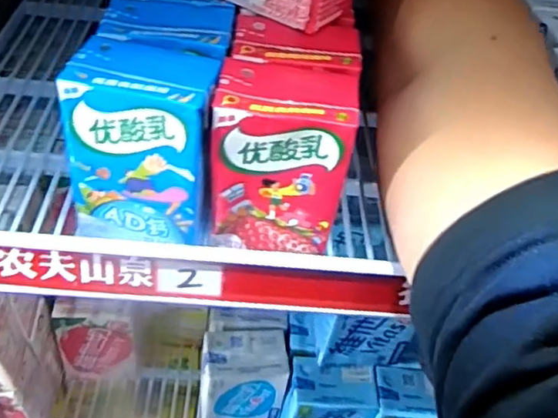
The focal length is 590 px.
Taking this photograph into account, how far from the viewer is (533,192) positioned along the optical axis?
23.6 cm

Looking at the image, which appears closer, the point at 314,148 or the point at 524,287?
the point at 524,287

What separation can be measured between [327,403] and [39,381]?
231 mm

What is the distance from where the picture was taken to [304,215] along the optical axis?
29.8cm

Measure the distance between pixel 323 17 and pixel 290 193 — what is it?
94 millimetres

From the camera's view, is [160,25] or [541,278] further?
[160,25]

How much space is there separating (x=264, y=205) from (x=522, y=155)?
0.12 meters

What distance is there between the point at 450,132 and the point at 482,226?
4.7 cm

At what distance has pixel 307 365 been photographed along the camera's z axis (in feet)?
1.52

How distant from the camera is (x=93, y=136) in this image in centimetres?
27.1

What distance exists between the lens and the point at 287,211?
298 millimetres

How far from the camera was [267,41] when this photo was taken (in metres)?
0.29

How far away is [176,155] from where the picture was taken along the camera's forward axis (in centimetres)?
27.0

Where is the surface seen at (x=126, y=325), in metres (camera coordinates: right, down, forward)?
(-0.126, 0.095, 0.480)

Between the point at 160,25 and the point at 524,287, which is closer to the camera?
the point at 524,287

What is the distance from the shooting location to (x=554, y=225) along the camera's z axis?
0.23m

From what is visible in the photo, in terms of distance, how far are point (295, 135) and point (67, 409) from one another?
1.644 ft

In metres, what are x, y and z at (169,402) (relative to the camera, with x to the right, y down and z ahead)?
(-0.122, 0.216, 0.659)

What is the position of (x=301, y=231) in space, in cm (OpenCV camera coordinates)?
(1.2, 1.1, 30.4)

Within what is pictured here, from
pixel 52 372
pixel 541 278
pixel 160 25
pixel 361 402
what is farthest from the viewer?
pixel 52 372

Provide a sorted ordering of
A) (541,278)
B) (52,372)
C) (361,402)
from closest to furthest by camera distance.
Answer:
1. (541,278)
2. (361,402)
3. (52,372)

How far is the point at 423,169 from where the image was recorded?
27.2cm

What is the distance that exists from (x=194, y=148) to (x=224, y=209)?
4.3cm
